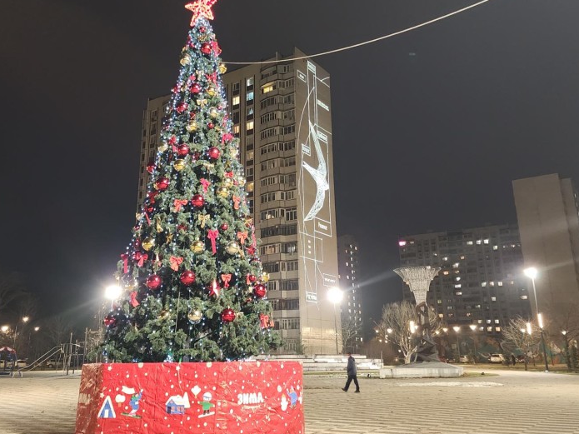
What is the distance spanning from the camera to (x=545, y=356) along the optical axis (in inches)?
1607

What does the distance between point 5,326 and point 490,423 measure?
55172mm

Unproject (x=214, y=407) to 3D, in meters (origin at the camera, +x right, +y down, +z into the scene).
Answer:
(-1.19, 2.97, 8.14)

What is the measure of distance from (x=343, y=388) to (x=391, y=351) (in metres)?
55.0

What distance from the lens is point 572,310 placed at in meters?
68.4

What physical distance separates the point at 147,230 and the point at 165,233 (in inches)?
16.5

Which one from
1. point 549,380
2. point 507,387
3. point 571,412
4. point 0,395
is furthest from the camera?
point 549,380

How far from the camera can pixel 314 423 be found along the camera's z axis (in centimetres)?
1168

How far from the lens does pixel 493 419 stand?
12423 mm

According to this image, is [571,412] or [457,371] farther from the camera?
[457,371]

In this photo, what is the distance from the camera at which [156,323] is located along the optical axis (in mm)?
9203

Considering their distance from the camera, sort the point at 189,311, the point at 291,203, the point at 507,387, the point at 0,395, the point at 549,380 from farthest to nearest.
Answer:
the point at 291,203
the point at 549,380
the point at 507,387
the point at 0,395
the point at 189,311

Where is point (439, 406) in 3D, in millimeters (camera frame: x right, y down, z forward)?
(4244, 5391, 15231)

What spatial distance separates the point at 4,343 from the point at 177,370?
176 feet

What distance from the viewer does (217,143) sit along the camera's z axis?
10358 mm

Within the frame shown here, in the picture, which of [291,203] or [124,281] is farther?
[291,203]

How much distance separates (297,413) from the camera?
30.8ft

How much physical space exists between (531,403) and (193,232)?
1262 cm

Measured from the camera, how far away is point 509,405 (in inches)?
625

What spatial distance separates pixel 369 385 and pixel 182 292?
18.2m

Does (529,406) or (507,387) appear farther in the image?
(507,387)

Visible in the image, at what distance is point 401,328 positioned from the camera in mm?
62252

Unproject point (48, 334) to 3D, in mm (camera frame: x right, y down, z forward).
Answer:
(-31558, 15314, 66180)
